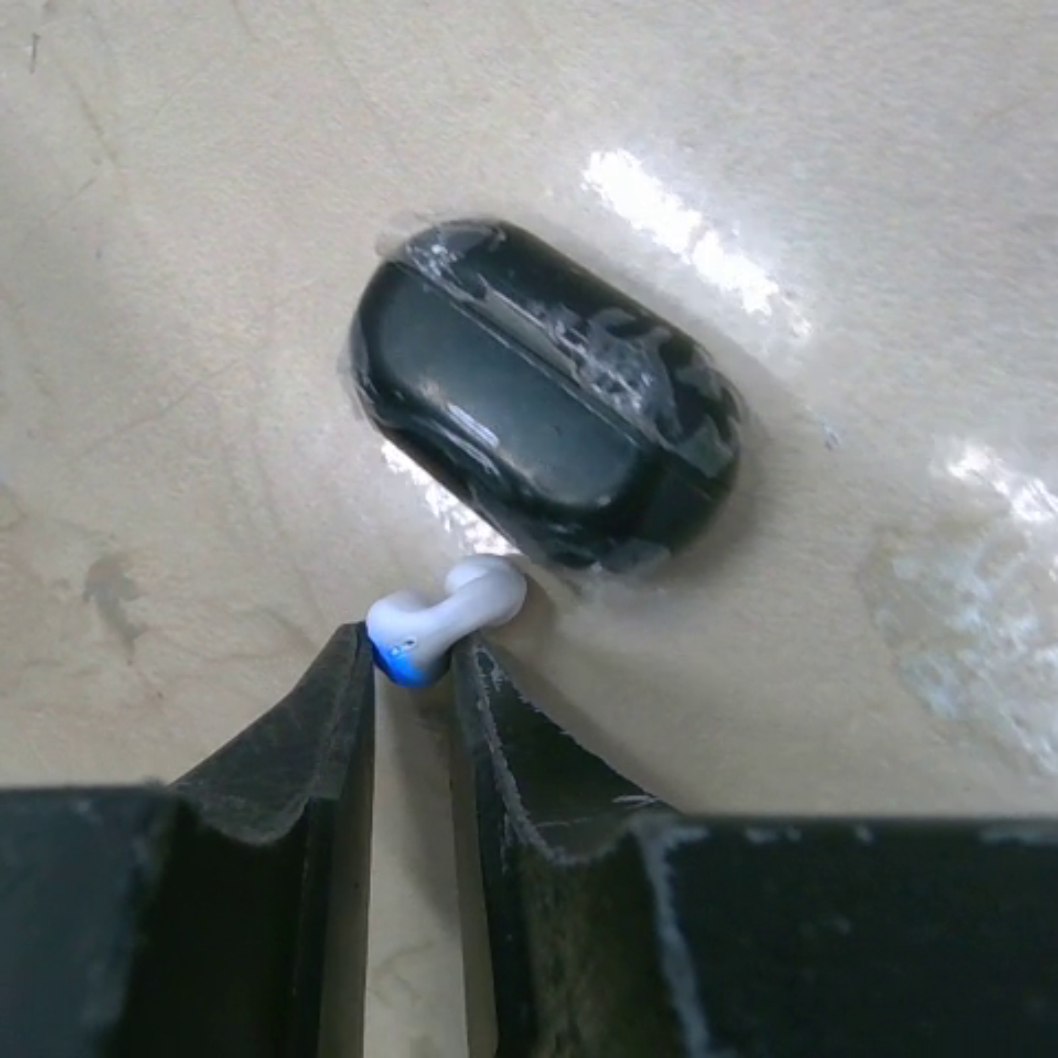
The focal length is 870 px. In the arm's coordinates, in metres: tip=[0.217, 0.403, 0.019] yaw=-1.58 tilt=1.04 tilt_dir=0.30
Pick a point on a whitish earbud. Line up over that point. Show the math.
Whitish earbud: pixel (413, 633)
Where the gripper would land: (434, 645)
Error right in the picture ≈ 0.005 m, ignoring height (the point only appears left of the landing spot because of the viewpoint)
Error up in the picture ≈ 0.003 m
Picture right, in the arm's axes = (cos(yaw), sin(yaw)) = (cos(-1.58), sin(-1.58)) = (-0.009, -1.000)
Picture up, in the arm's axes = (-sin(yaw), cos(yaw)) = (1.000, -0.009)
Move = error right × picture right + error up × picture up = 0.005 × (-0.009, -1.000) + 0.003 × (1.000, -0.009) = (0.003, -0.005) m
Target = tip + move = (0.217, 0.403) + (0.003, -0.005) = (0.220, 0.398) m
Length of the move = √(0.003² + (-0.005)²) = 0.006 m
Lined up before moving (within 0.02 m)? 0.006 < 0.02, so yes
